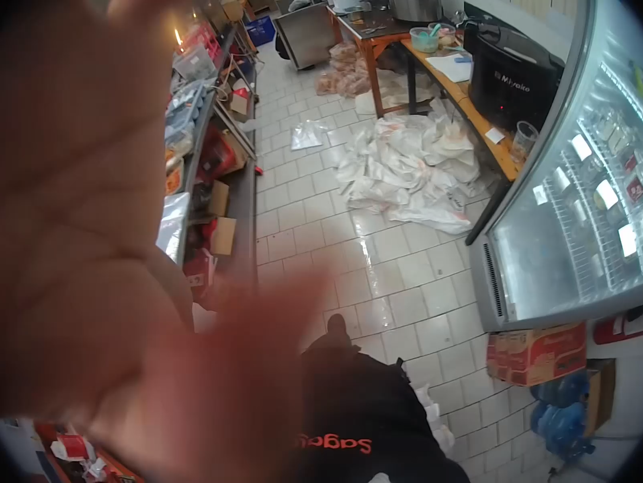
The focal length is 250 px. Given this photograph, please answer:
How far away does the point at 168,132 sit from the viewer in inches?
43.68

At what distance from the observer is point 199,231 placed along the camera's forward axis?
141.2 centimetres

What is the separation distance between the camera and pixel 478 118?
80.8cm

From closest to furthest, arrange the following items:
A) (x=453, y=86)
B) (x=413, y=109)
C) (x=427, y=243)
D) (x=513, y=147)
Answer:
1. (x=513, y=147)
2. (x=453, y=86)
3. (x=427, y=243)
4. (x=413, y=109)

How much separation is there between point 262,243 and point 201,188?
2.157ft

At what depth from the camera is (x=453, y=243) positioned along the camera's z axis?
1.45 metres

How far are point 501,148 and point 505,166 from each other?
0.310ft

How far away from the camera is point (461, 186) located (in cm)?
147.2

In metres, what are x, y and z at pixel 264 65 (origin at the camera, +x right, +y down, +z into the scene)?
(-0.841, -2.597, 2.928)

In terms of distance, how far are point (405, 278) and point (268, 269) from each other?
1.00m

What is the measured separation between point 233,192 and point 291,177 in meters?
0.49

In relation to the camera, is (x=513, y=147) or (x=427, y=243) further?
(x=427, y=243)

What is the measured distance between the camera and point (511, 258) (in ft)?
3.07

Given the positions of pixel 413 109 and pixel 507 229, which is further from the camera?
pixel 413 109

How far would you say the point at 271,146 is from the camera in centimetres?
215.4

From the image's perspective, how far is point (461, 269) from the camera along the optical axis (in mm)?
1342

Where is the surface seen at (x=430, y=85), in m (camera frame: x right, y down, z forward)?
(0.988, -1.390, 1.743)

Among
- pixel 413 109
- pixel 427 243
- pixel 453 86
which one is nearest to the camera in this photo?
pixel 453 86

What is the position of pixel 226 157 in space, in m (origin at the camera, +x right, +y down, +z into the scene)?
(-0.718, -0.629, 1.703)

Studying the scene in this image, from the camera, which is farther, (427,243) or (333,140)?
(333,140)

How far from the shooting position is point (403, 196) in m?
1.50

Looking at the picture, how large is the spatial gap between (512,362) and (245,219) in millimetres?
1846

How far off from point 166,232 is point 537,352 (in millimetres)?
1589
